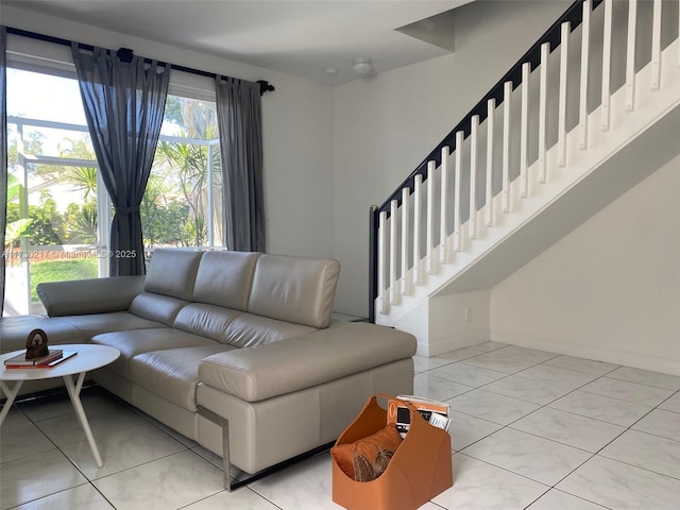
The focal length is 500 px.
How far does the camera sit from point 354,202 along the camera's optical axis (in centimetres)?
578

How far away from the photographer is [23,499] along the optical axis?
2031mm

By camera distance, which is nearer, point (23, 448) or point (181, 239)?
point (23, 448)

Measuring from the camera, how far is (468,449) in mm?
2469

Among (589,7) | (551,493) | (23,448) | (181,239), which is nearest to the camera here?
(551,493)

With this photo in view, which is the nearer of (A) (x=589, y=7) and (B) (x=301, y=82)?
(A) (x=589, y=7)

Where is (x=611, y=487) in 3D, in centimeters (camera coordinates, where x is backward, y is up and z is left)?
(-211, -97, -113)

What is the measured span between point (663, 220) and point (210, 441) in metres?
3.44

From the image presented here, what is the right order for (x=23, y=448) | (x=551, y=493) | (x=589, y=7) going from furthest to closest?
(x=589, y=7)
(x=23, y=448)
(x=551, y=493)

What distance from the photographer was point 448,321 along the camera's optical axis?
4316mm

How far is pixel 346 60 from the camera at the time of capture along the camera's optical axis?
4.92m

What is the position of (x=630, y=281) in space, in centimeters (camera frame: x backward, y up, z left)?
(-386, -20, -223)

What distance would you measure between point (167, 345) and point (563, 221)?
9.71 ft

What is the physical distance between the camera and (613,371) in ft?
12.3

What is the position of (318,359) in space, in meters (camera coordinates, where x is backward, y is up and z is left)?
(-2.20, -0.46, 0.10)

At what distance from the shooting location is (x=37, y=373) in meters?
2.19

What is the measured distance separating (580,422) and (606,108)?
1.84 metres

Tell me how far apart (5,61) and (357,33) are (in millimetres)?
2677

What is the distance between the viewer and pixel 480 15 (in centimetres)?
454

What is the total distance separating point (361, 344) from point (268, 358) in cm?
50

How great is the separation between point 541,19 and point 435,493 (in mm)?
3839

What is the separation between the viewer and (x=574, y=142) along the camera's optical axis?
319 cm

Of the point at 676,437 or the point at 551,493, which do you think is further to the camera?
the point at 676,437
